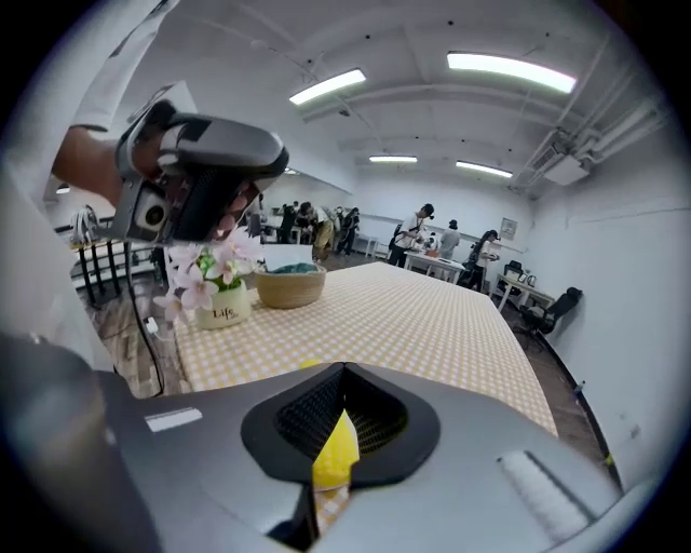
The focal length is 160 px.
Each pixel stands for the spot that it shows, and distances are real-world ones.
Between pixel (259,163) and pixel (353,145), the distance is 208.6 in.
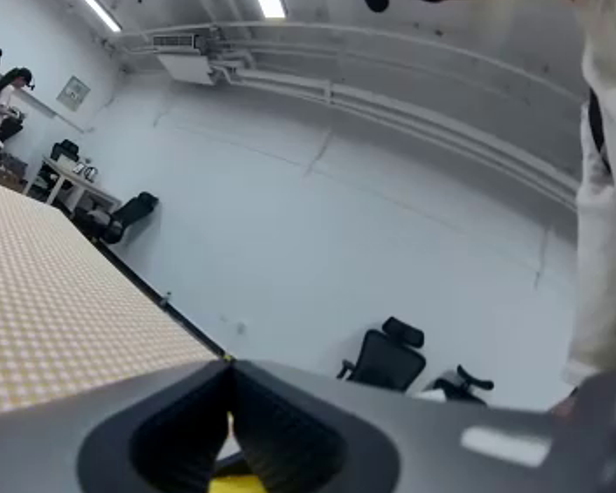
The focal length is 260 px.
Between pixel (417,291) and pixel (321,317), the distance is 33.6 in.
